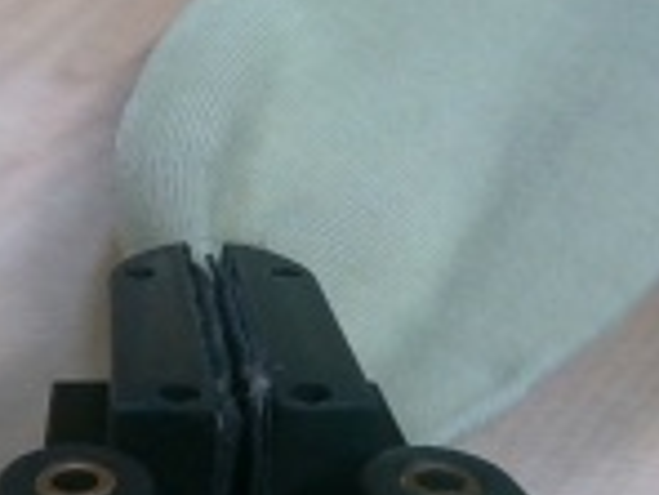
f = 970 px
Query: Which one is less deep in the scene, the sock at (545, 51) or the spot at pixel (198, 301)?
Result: The spot at pixel (198, 301) is closer to the camera.
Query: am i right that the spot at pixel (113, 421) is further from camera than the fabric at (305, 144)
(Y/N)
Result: N
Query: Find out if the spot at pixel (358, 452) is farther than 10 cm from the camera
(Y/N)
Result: N
